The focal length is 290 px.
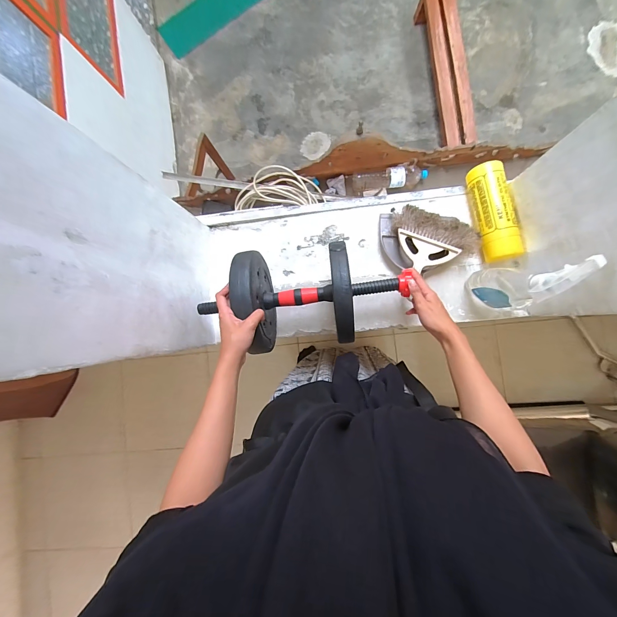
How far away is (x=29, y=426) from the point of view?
1.245 meters

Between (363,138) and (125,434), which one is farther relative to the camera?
(125,434)

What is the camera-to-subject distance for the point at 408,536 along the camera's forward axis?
148 millimetres

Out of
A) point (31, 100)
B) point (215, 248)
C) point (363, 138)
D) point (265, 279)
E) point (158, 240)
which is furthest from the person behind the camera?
point (363, 138)

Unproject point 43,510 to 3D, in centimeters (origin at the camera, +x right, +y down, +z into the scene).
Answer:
(-116.0, 88.4, 128.0)

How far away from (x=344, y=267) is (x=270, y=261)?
244 millimetres

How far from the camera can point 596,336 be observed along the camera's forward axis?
3.577ft

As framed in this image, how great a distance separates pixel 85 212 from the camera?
34.1 centimetres

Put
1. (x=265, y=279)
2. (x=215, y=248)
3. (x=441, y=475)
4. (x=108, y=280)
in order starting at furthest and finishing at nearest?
(x=215, y=248)
(x=265, y=279)
(x=108, y=280)
(x=441, y=475)

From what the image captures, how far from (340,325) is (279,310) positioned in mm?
208

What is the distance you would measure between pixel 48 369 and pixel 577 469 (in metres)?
0.921

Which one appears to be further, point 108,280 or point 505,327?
point 505,327

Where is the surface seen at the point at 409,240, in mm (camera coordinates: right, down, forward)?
(209, -140, 605)

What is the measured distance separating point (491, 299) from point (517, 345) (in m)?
0.739

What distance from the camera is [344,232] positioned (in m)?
0.647

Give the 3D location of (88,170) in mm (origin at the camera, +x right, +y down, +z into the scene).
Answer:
(-259, -163, 346)

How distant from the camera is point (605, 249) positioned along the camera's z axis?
405 mm

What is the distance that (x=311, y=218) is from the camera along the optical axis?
65.3cm

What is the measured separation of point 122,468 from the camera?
1.273m

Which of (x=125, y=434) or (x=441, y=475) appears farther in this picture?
(x=125, y=434)

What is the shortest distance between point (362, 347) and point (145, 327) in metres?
0.786

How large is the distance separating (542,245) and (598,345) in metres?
0.908

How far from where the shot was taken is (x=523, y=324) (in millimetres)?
1129
